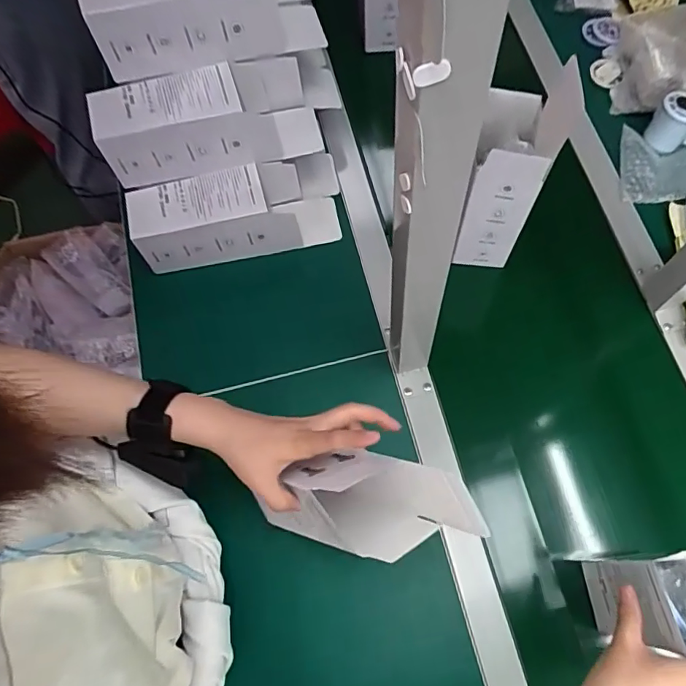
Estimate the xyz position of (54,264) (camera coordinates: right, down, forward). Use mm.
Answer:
(-593, -155, 1106)

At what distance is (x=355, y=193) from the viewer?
83.3 cm

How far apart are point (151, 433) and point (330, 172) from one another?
0.453m

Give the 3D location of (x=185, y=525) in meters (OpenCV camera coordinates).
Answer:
(-0.150, 0.176, 0.467)

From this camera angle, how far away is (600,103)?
0.751m

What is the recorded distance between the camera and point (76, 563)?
25.8 centimetres

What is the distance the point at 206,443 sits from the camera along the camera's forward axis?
1.314ft

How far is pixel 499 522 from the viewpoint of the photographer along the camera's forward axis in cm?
118.0

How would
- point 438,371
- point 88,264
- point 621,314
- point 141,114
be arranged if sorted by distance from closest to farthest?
point 141,114, point 621,314, point 438,371, point 88,264

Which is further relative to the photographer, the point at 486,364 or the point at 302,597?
the point at 486,364

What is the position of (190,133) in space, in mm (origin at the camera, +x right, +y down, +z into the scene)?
(-167, -231, 594)

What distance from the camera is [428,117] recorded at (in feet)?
0.850

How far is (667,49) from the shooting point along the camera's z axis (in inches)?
26.51

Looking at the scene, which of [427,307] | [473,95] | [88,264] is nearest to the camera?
[473,95]

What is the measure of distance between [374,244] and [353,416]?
55.2cm

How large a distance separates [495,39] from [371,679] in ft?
1.863

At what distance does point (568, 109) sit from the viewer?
1.495 feet

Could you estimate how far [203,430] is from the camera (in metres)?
0.396

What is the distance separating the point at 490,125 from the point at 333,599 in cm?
54.5

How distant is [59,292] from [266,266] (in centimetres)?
64.2

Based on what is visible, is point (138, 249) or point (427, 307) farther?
point (138, 249)

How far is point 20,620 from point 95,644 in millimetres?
39

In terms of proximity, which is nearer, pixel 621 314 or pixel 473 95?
pixel 473 95
